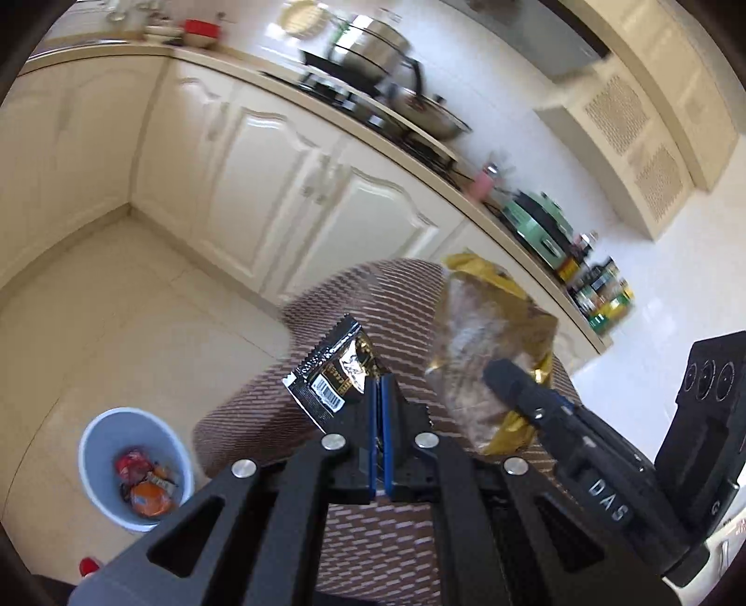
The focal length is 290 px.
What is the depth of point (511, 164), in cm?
107.2
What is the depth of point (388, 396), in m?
0.10
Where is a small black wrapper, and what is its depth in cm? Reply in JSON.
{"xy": [327, 382], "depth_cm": 13.0}
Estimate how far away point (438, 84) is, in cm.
93.2
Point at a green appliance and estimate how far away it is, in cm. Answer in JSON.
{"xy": [535, 217], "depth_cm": 84.8}
